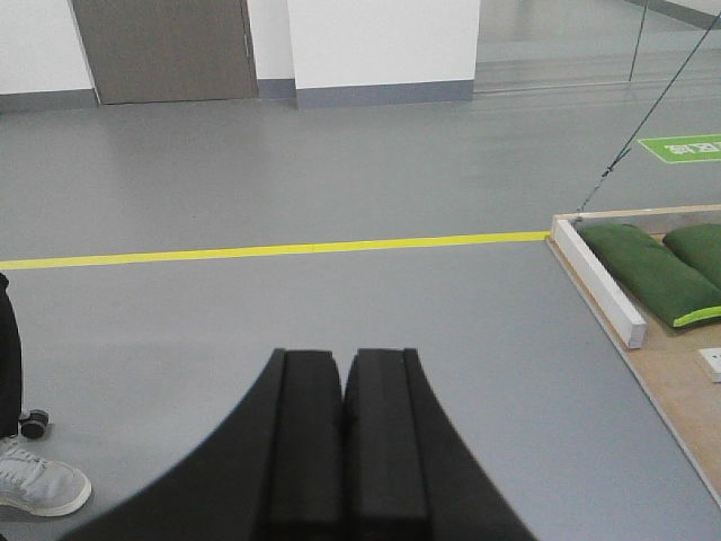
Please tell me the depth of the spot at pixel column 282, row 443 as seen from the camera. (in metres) 0.10 m.
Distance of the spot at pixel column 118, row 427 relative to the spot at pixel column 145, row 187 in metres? ~1.30 m
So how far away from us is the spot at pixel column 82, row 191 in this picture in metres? The spot at pixel column 82, row 191 sits about 2.33 m away.
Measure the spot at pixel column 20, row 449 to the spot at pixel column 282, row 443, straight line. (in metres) 1.24 m
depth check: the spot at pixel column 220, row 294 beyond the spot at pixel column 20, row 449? Yes.
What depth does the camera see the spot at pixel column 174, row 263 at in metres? It's roughly 1.81 m from the lens.
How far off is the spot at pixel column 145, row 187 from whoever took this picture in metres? Its depth is about 2.32 m.
